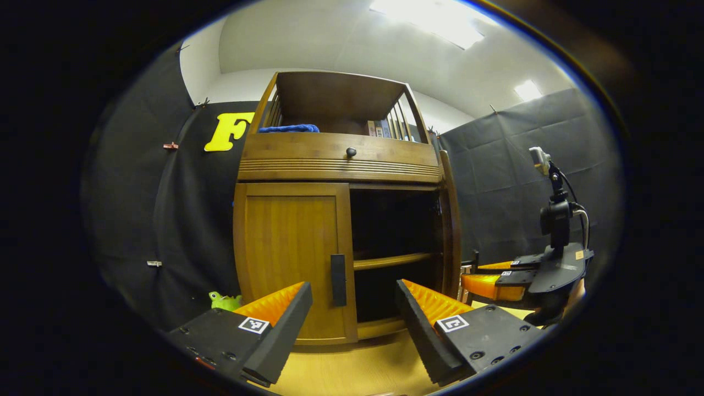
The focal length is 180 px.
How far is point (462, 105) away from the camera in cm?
189.2

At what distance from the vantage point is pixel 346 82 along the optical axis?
2.023 feet

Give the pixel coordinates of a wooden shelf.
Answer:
(391, 260)

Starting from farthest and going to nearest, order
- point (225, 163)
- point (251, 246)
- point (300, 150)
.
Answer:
point (225, 163)
point (300, 150)
point (251, 246)

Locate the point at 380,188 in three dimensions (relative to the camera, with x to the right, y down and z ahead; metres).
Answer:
(0.079, -0.036, 0.454)

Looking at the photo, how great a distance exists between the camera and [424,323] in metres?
0.072

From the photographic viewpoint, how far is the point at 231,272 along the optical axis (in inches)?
25.47

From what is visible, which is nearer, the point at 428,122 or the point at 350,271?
the point at 350,271

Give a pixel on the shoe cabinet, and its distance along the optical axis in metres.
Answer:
[335,160], 0.427 metres

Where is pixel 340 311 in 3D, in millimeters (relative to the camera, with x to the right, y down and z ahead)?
(-24, 308, 353)

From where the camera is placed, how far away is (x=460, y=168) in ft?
3.769

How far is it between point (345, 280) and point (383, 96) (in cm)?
86.8

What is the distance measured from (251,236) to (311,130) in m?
0.366

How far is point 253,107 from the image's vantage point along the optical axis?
33.06 inches

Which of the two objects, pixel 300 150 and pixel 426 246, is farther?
pixel 426 246

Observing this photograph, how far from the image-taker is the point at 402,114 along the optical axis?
0.691 meters

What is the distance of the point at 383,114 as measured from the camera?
852mm

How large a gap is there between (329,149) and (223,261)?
0.776 m

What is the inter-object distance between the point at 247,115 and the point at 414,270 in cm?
125.3
